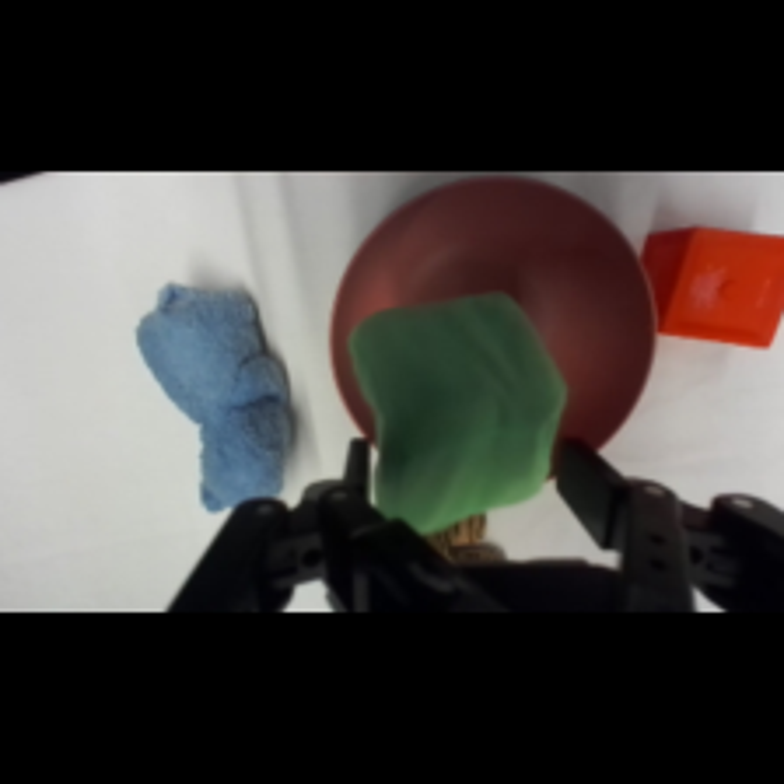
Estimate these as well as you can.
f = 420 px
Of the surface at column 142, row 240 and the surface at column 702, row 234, the surface at column 142, row 240 is lower.
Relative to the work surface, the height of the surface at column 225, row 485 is sixty-nine millimetres.
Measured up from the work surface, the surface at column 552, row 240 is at twenty-one millimetres.
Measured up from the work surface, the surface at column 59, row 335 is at zero millimetres.
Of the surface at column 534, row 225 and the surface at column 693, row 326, the surface at column 534, row 225 is lower.
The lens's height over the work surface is two hundred ninety-six millimetres.
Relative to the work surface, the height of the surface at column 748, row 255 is fifty-two millimetres.
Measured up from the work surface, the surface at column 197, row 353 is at fifty-one millimetres.
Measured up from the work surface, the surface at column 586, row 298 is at twenty-one millimetres.
